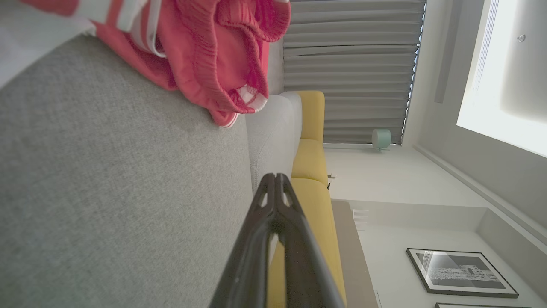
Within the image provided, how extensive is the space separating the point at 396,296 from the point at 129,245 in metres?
1.853

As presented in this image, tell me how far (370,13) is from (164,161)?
3.906m

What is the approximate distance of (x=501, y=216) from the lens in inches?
68.41

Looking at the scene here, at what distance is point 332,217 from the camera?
138.6cm

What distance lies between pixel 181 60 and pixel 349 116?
3807 millimetres

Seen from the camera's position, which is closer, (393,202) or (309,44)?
(393,202)

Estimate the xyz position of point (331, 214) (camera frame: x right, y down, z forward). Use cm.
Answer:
(39.3, 34.9, 140.3)

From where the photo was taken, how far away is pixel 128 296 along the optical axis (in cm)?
13.2

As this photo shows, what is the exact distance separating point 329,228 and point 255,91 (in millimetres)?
1180

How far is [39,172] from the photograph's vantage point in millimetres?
87

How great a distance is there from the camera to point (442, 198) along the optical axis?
6.626 ft

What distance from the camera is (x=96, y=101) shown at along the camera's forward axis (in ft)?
0.361

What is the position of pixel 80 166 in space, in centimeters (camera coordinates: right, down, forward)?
(-9.9, 0.2, 10.4)

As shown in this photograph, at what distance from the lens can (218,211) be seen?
253mm

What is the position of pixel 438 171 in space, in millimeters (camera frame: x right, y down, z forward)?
(2109, 105, 2608)

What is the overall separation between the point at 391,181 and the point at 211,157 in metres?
2.596

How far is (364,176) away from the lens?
98.81 inches

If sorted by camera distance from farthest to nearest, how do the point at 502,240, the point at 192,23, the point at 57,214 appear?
the point at 502,240, the point at 192,23, the point at 57,214

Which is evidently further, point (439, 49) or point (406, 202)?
point (439, 49)

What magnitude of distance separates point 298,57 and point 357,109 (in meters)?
1.306

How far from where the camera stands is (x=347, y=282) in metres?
1.211

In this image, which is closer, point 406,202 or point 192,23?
point 192,23

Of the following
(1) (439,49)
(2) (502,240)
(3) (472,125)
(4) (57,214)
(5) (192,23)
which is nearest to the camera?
(4) (57,214)
